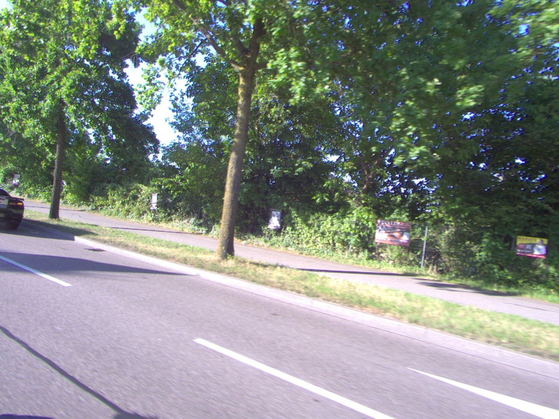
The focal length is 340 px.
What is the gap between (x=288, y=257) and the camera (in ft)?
41.4

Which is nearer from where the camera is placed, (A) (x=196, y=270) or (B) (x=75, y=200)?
(A) (x=196, y=270)

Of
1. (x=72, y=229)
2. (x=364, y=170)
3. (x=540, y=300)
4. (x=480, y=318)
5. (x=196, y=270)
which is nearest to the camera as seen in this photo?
(x=480, y=318)

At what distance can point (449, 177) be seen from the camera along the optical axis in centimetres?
1168

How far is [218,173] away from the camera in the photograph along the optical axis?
18257 mm

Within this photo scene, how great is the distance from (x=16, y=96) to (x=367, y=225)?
1420cm

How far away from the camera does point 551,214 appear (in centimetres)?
1182

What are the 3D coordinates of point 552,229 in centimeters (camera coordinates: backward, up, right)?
(-1114, -63, 862)

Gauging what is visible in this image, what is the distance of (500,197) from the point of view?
41.0 feet

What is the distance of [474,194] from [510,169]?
145 cm

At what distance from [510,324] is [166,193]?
53.5ft

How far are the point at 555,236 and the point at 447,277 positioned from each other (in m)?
3.51

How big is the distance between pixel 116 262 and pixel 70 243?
3.06 meters

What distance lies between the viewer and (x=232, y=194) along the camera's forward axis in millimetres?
9550

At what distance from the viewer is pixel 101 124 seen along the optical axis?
13.5m

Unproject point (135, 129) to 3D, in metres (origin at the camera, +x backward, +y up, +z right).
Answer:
(-14.06, 3.16, -5.93)

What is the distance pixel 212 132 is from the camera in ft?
49.7

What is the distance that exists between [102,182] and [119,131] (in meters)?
9.38

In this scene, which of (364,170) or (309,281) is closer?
(309,281)

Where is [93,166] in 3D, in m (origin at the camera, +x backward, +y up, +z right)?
(-23.00, 2.78, -12.56)

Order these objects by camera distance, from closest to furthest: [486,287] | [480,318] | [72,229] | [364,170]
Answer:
[480,318]
[486,287]
[72,229]
[364,170]

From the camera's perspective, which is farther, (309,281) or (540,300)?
(540,300)

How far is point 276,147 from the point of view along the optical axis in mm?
17556
